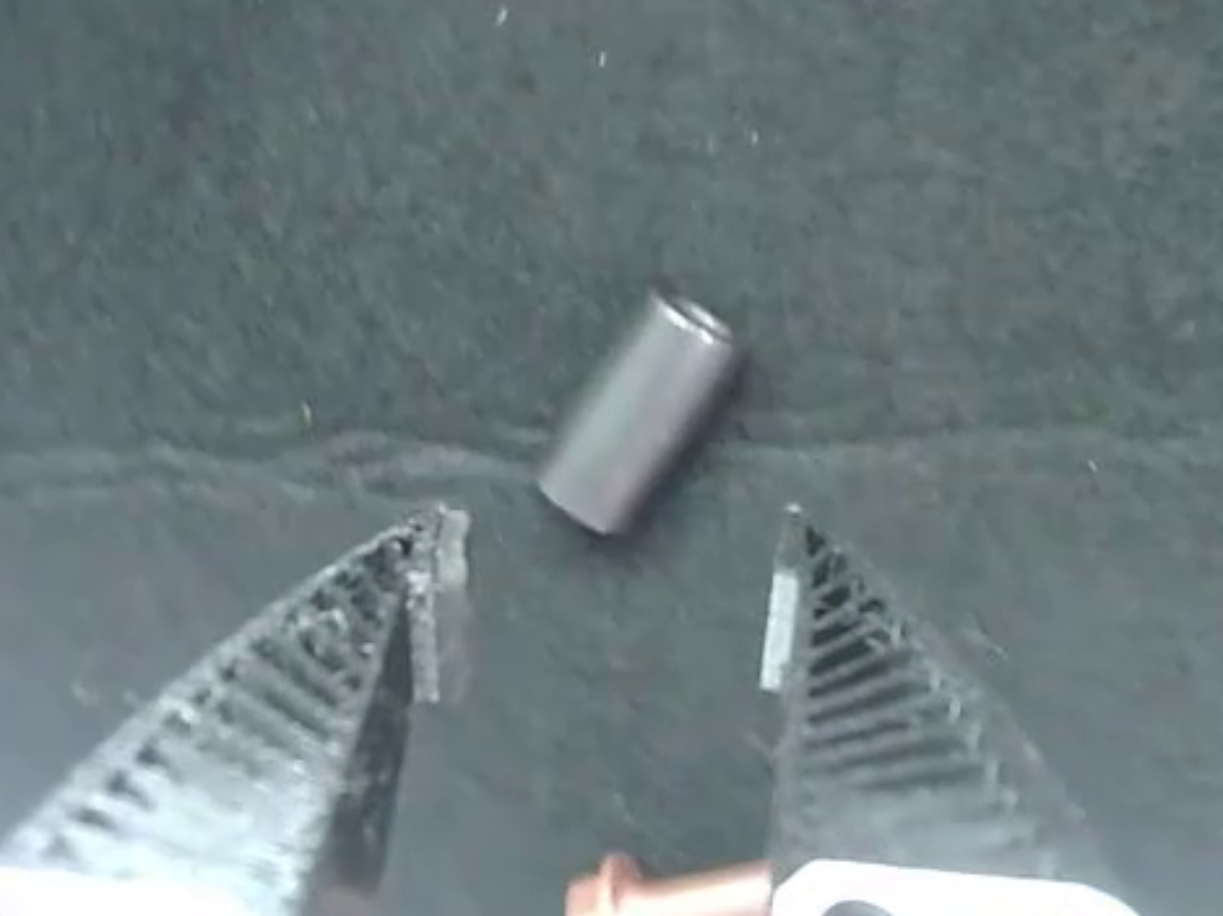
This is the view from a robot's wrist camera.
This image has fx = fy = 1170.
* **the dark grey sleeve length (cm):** 3.7
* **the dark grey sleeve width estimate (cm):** 1.8
